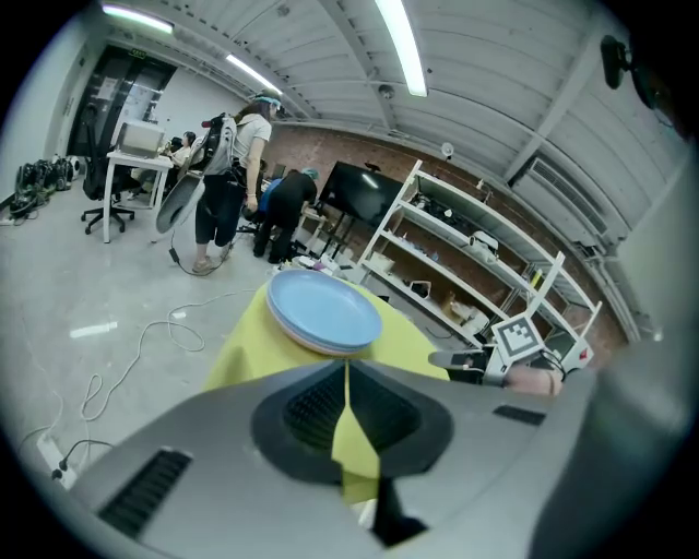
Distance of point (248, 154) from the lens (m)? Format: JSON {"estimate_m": 0.890}
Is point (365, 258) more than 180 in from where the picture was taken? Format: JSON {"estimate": false}
